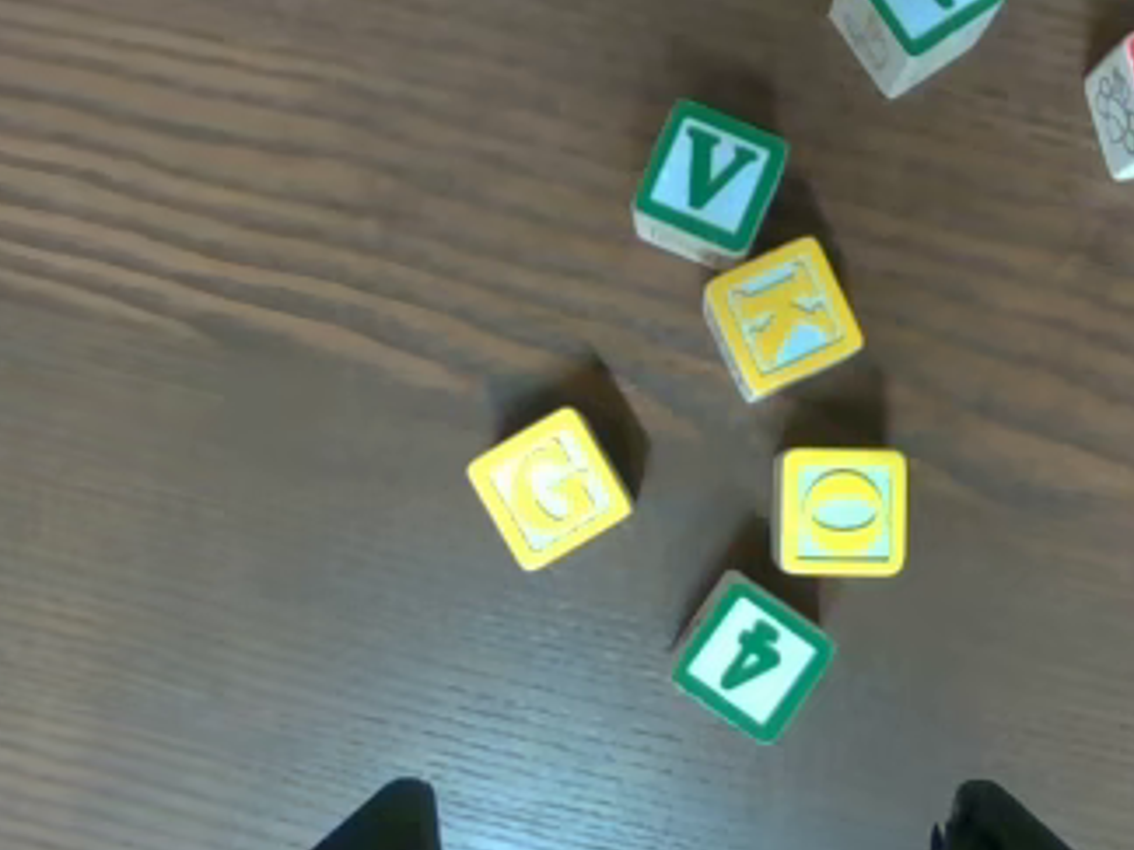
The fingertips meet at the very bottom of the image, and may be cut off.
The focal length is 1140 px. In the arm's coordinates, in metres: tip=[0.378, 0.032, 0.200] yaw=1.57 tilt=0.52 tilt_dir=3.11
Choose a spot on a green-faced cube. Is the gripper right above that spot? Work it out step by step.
Green-faced cube: at (754, 652)
Where the gripper would land: (659, 623)
Error right in the image ≈ 0.023 m
Error up in the image ≈ -0.004 m
Image right, in the arm's axes = (cos(yaw), sin(yaw)) = (cos(1.57), sin(1.57)) = (0.001, 1.000)
Image up, in the arm's axes = (-sin(yaw), cos(yaw)) = (-1.000, 0.001)
Move = error right × image right + error up × image up = 0.023 × (0.001, 1.000) + (-0.004) × (-1.000, 0.001) = (0.004, 0.023) m
Goal = tip + move = (0.378, 0.032) + (0.004, 0.023) = (0.382, 0.055) m
Distance to move = √(0.004² + 0.023²) = 0.023 m
Lined up (within 0.02 m)? 0.023 ≥ 0.02, so no
